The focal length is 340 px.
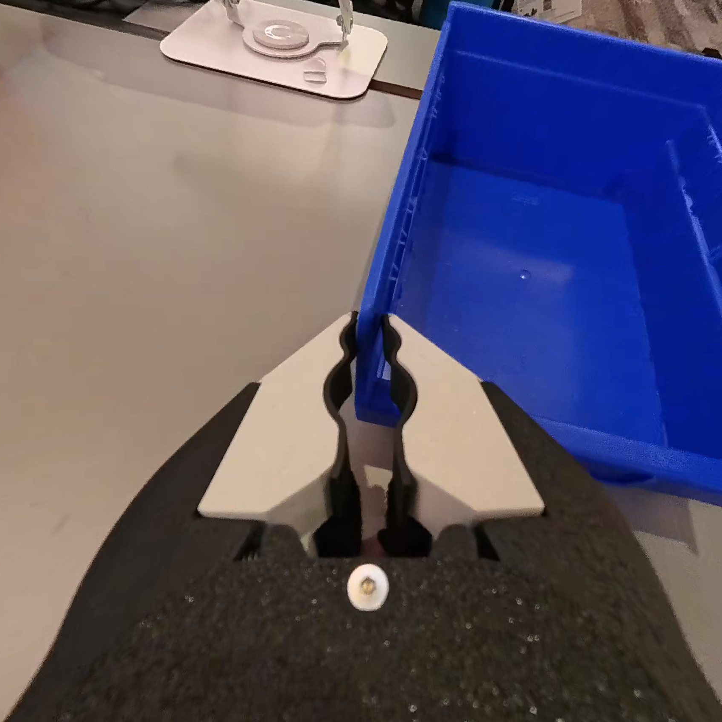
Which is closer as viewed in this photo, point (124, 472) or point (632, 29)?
point (124, 472)

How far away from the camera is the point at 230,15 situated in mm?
394

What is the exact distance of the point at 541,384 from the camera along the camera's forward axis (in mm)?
217

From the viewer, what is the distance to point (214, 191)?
0.924 ft

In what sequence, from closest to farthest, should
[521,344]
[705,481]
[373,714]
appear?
[373,714] < [705,481] < [521,344]

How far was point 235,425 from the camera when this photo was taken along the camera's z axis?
0.08m

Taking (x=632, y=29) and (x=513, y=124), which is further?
(x=632, y=29)

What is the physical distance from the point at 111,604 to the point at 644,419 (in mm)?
268

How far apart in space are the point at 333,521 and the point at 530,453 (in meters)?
0.13

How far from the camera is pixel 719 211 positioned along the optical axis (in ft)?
0.68

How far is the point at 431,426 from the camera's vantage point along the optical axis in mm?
81

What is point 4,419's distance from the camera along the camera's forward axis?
0.20 meters

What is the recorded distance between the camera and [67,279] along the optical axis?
0.24 meters

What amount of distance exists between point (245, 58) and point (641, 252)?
436mm

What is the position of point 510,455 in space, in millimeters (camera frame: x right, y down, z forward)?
(33, 20, 73)

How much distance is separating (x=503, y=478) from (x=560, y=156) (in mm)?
335

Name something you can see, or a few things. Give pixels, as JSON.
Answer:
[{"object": "blue bin", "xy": [412, 209]}]

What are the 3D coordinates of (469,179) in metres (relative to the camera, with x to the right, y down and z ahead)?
(0.100, -0.165, 0.301)
